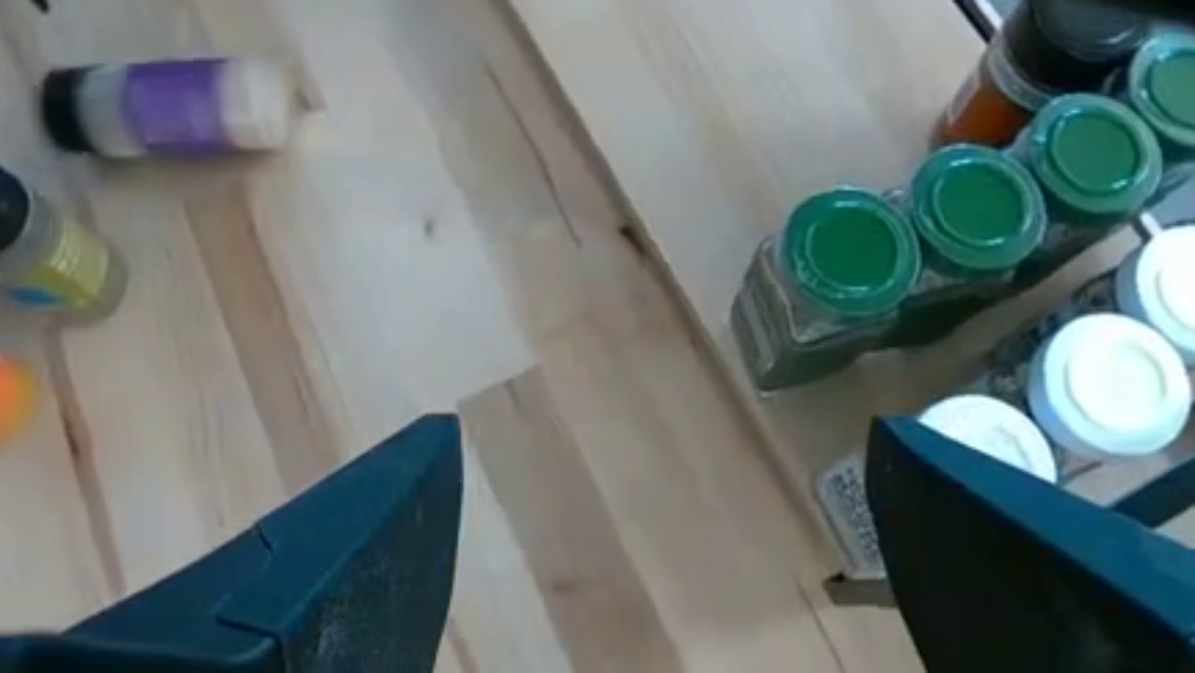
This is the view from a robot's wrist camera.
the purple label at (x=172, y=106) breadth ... 4.9 cm
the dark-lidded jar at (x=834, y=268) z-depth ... 28.6 cm
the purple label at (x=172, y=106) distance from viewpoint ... 43.9 cm
